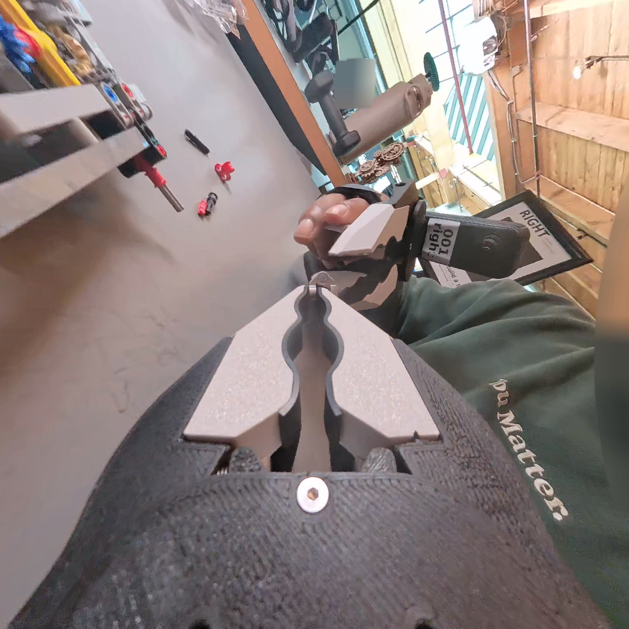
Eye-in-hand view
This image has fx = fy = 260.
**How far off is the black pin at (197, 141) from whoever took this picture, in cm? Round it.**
22

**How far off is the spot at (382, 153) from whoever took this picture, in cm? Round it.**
60

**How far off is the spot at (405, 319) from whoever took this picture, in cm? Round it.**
43

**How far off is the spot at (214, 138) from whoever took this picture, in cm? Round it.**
27

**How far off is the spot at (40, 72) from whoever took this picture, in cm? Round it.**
9

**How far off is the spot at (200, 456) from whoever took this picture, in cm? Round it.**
6

